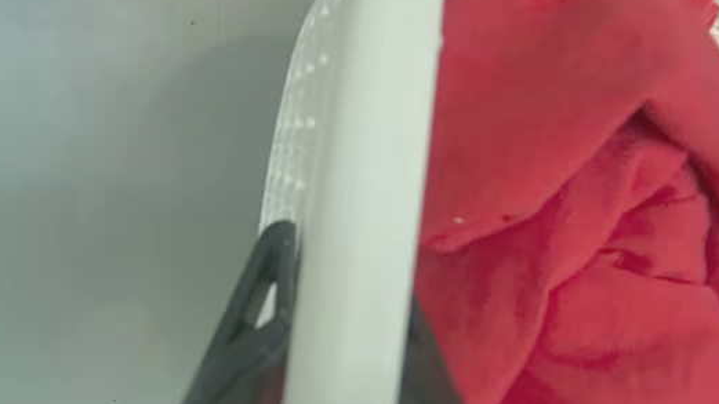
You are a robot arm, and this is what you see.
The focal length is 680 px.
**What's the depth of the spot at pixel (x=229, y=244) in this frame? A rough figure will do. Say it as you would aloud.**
Thirty-four centimetres

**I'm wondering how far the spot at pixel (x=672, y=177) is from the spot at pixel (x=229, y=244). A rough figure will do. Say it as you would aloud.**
Twenty-four centimetres

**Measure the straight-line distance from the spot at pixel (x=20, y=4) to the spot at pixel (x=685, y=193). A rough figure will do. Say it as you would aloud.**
Twenty-eight centimetres

